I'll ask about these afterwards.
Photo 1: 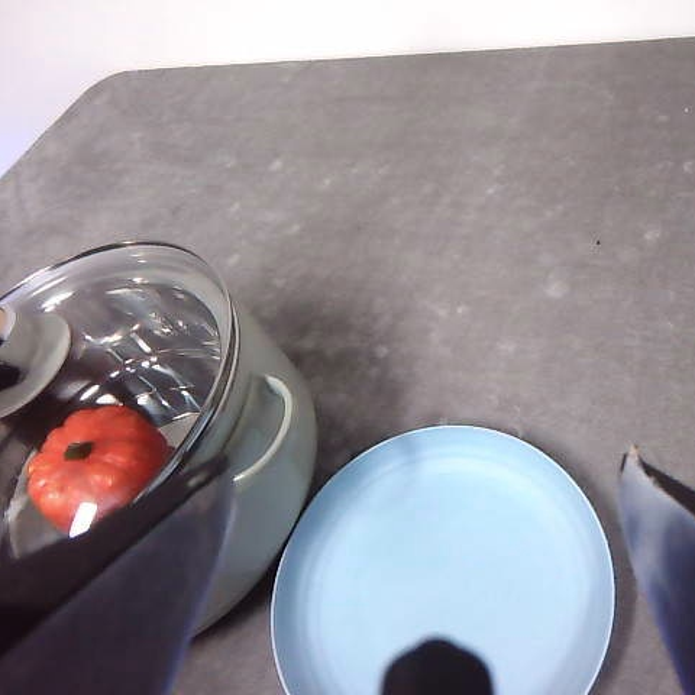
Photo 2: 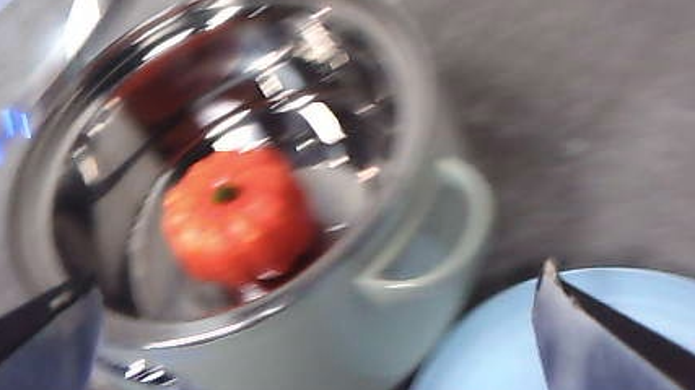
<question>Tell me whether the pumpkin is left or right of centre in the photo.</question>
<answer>Left.</answer>
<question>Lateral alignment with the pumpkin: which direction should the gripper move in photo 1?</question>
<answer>Left.</answer>
